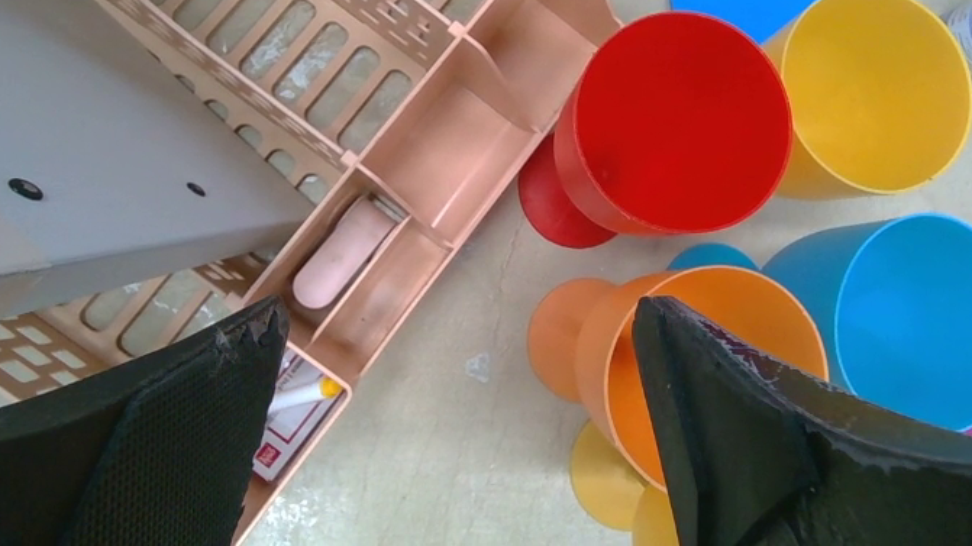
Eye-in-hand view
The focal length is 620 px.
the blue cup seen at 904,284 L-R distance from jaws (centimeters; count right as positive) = 18.6
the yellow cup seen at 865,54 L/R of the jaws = right
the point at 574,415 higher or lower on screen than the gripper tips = lower
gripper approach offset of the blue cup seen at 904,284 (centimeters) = 7.8
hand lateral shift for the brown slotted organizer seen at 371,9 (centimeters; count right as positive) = -6.7
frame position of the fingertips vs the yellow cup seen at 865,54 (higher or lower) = lower
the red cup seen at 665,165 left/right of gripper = right
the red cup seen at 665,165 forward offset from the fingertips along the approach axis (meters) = 0.126
